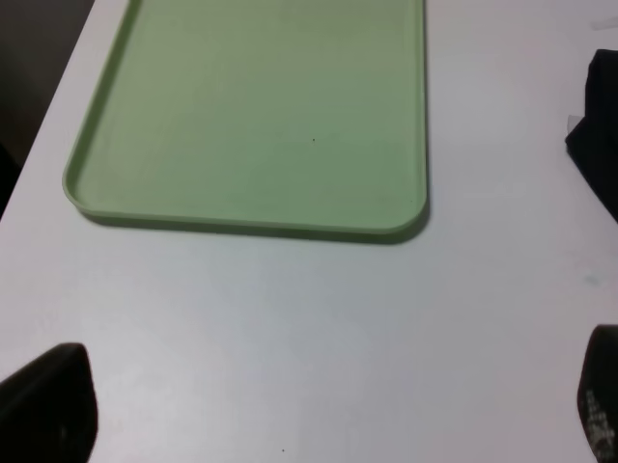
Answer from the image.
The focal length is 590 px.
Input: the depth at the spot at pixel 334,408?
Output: 35.6 cm
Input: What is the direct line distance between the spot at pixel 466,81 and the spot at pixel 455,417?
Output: 28.5 cm
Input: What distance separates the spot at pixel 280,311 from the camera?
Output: 39.1 cm
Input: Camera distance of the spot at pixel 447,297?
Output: 39.4 cm
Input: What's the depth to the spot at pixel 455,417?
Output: 35.3 cm
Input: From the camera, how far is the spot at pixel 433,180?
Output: 44.7 cm
